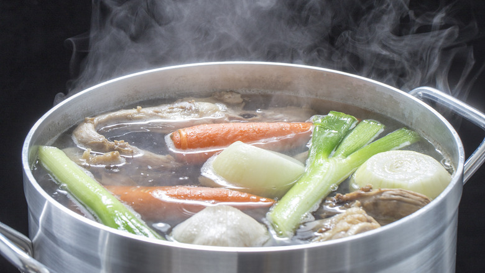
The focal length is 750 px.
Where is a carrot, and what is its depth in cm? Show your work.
Location: (183, 199)
Endpoints: (104, 186), (273, 201)
Span in pixels = √((273 - 104)² + (201 - 186)²) = 170 px
Real span ≈ 11.7 cm
Depth = focal length · real span / span in pixels = 750 · 11.7 / 170 = 51.6 cm
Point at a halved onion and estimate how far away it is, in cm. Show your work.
Location: (402, 172)
Endpoints: (357, 170), (451, 176)
Span in pixels = √((451 - 357)² + (176 - 170)²) = 94 px
Real span ≈ 6.6 cm
Depth = focal length · real span / span in pixels = 750 · 6.6 / 94 = 52.7 cm
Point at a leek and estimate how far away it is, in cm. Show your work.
Location: (331, 164)
Endpoints: (270, 222), (376, 121)
Span in pixels = √((376 - 270)² + (222 - 121)²) = 146 px
Real span ≈ 11.1 cm
Depth = focal length · real span / span in pixels = 750 · 11.1 / 146 = 57.0 cm
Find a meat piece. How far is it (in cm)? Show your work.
Location: (138, 115)
Endpoints: (74, 139), (217, 105)
Span in pixels = √((217 - 74)² + (139 - 105)²) = 147 px
Real span ≈ 12.5 cm
Depth = focal length · real span / span in pixels = 750 · 12.5 / 147 = 63.8 cm
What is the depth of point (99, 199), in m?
0.501
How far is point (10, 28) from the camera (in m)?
0.778
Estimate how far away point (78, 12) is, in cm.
79.7
